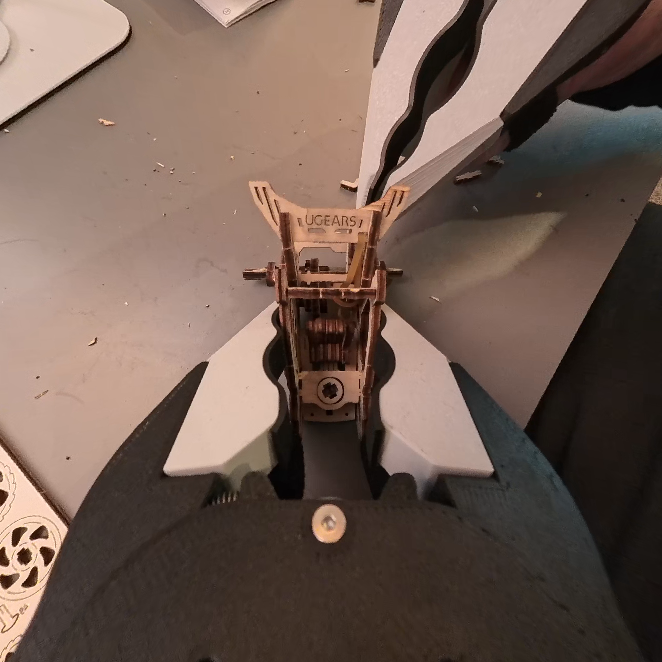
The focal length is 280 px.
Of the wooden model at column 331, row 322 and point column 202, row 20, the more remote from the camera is point column 202, row 20.
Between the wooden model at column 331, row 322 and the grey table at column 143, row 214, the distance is 0.150 metres.
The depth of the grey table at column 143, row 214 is 0.180 metres.
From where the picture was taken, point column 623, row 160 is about 0.195 metres away.
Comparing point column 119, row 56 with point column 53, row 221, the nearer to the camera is point column 53, row 221.
